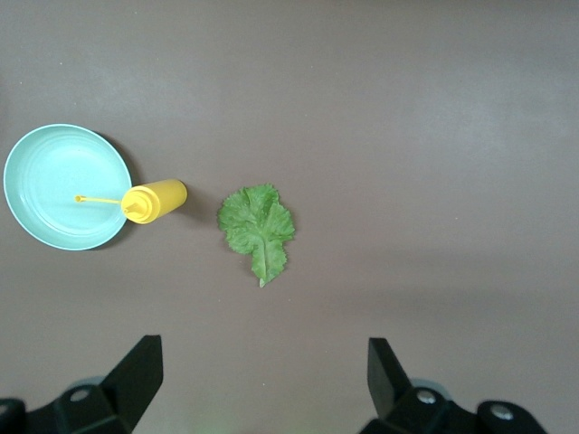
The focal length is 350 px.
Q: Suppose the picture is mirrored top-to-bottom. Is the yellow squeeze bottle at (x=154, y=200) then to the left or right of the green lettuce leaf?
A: left
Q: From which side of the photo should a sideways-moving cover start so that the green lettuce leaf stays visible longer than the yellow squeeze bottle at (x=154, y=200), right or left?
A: left
